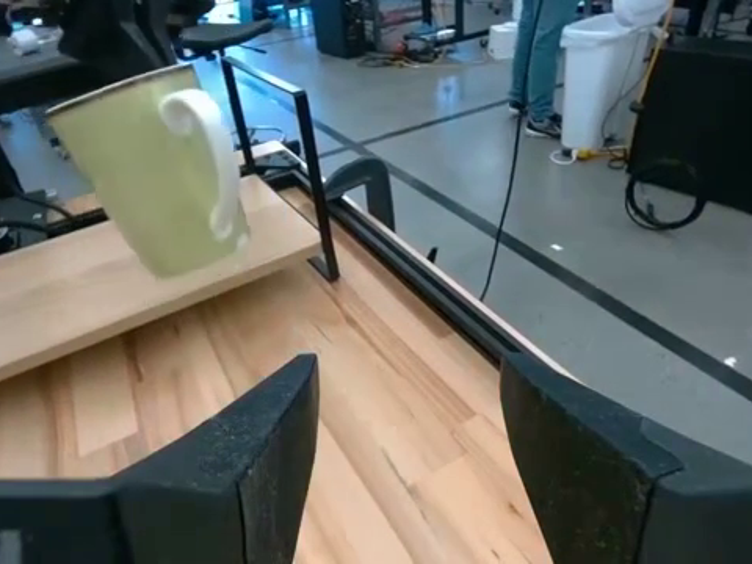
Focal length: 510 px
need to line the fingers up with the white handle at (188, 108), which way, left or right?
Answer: left
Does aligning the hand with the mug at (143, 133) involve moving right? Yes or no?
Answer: no
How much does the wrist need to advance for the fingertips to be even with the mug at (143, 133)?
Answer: approximately 206 mm
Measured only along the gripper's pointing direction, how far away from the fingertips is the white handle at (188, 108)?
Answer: approximately 212 mm
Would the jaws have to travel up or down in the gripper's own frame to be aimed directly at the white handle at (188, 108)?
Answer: up
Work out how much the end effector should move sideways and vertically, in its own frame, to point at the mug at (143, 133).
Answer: left by 139 mm and up by 34 mm
